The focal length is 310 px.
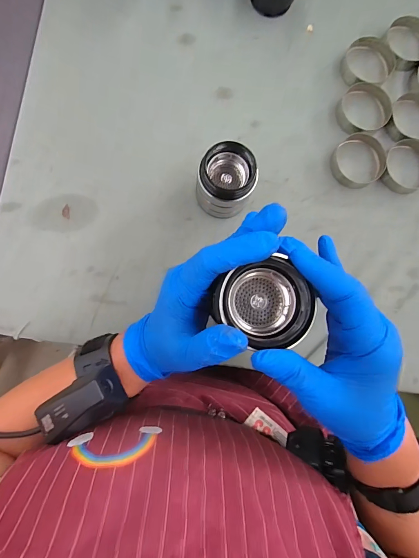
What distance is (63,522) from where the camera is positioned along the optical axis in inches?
6.67

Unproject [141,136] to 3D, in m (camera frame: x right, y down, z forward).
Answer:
(-0.084, -0.177, 0.383)

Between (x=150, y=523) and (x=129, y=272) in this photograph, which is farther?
(x=129, y=272)

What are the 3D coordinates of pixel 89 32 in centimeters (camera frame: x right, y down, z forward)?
(-15.3, -31.3, 39.1)

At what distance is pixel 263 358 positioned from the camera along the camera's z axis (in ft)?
0.62

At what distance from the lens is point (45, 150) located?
37.6 centimetres

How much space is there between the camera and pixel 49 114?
0.38 meters

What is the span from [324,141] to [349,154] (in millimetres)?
36

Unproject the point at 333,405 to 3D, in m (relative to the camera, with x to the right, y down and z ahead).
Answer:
(0.081, 0.082, 0.207)

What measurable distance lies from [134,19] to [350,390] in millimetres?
487

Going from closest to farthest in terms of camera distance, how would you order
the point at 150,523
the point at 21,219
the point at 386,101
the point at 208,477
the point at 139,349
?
the point at 150,523 → the point at 208,477 → the point at 139,349 → the point at 21,219 → the point at 386,101

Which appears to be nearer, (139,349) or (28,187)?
(139,349)

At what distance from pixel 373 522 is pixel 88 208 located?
426 mm

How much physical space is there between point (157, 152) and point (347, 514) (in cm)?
39.3

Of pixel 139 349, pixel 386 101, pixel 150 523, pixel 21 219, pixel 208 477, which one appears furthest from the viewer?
pixel 386 101

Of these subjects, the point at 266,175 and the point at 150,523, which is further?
the point at 266,175

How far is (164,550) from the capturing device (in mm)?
167

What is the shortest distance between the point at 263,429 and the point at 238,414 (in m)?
0.03

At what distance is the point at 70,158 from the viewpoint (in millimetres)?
376

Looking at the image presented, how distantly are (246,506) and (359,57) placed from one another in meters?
0.52

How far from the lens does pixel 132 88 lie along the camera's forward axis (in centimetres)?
38.8

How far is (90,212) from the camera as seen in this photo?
374 millimetres

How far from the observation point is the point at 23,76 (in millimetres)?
385
